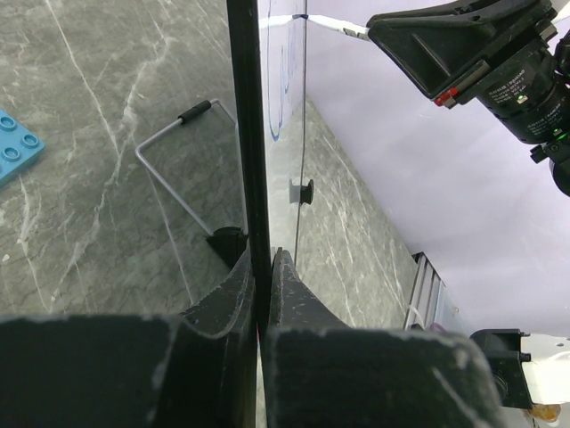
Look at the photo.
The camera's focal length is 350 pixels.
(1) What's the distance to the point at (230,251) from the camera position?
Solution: about 0.330 m
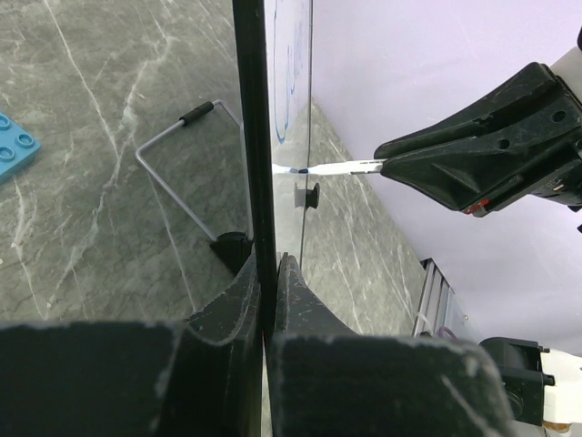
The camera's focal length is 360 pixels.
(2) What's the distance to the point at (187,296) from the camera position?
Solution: about 0.290 m
